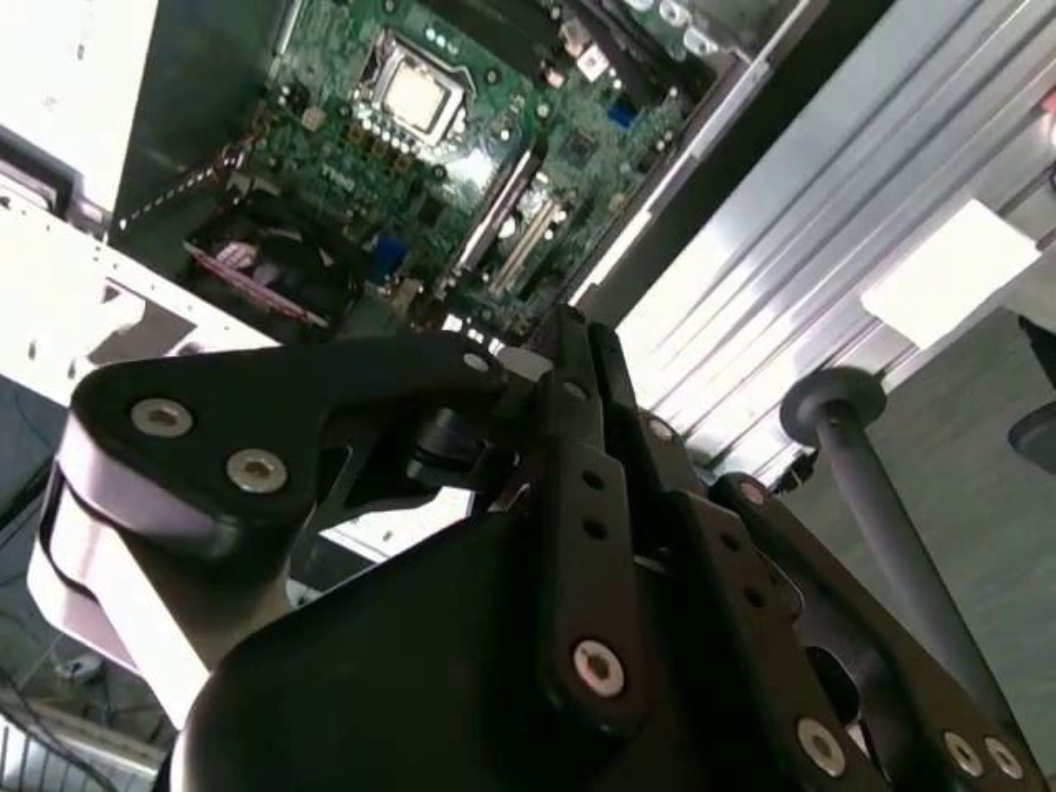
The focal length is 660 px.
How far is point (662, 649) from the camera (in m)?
0.08
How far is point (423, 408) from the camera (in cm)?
10.4
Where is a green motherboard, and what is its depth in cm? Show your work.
Location: (398, 124)
Endpoints: (408, 314), (494, 49)
Size in the image = √((494 - 408)² + (314 - 49)²) = 279 px
Actual size ≈ 19.2 cm
Depth = focal length × actual size / size in the image = 660 × 19.2 / 279 = 45.4 cm
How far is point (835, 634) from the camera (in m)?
0.10
